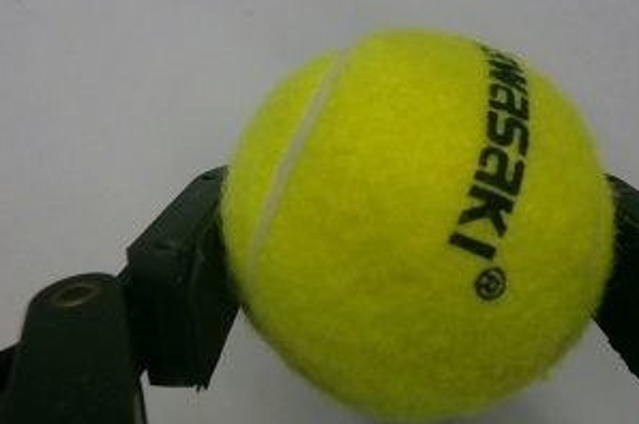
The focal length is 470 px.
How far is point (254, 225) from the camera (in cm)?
6.7
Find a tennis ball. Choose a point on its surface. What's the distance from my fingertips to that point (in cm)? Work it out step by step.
Where the fingertips would meet: at (400, 202), depth ≈ 11.2 cm
Tennis ball: at (419, 204), depth ≈ 5.9 cm
Forward = object depth − fingertip depth = 5.9 − 11.2 = -5.3 cm
Right of the fingertips ≈ -0.2 cm
Down from the fingertips ≈ -0.4 cm
Distance = √(forward² + right² + down²) = √((-5.3)² + (-0.2)² + (-0.4)²) = 5.3 cm
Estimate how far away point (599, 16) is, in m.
0.18
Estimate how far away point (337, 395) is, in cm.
7.0
